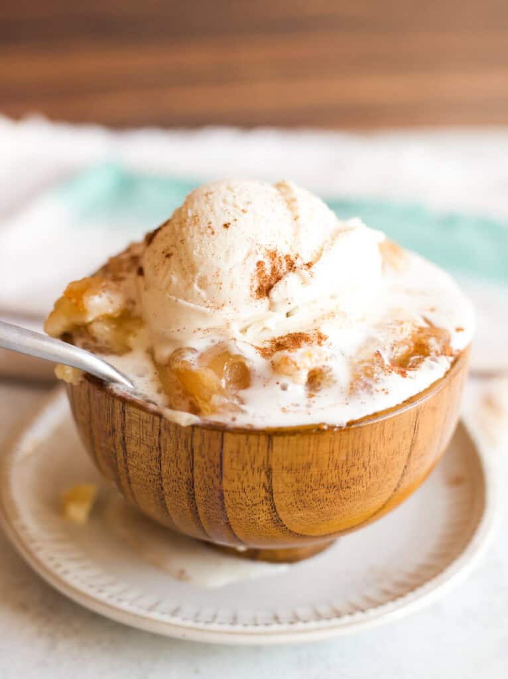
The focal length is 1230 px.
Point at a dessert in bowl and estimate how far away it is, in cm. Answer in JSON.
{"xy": [266, 370], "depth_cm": 33.0}
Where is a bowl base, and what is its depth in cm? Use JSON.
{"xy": [277, 554], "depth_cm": 37.1}
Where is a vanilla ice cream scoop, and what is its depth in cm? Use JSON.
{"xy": [249, 263], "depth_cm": 34.7}
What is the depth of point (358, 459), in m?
0.328
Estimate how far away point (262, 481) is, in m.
0.326
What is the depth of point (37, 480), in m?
0.404
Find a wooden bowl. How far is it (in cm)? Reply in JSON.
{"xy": [268, 468], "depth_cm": 32.3}
